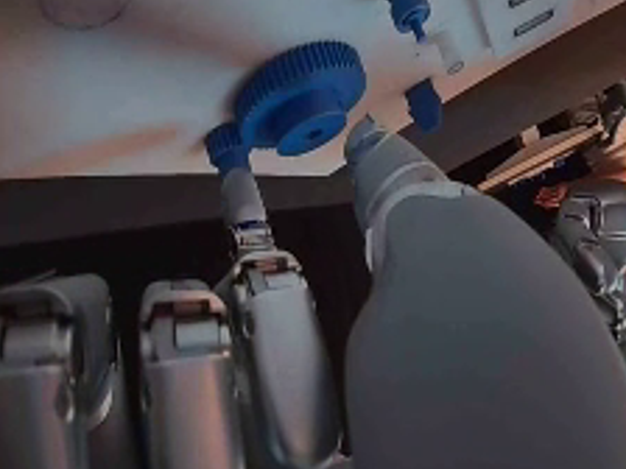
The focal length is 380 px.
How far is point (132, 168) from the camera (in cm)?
16.0
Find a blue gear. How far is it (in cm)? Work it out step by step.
Location: (300, 99)
Opposite edges: (238, 120), (366, 78)
Size in pixels = √((366 - 238)² + (120 - 78)²) = 135 px
Physical size ≈ 5.6 cm
Depth = focal length · physical size / size in pixels = 380 · 5.6 / 135 = 15.8 cm
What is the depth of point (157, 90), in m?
0.12
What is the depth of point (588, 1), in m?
0.18
